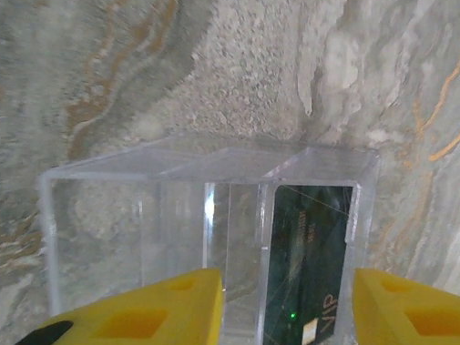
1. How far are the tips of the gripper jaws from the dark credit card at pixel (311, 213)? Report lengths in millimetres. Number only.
47
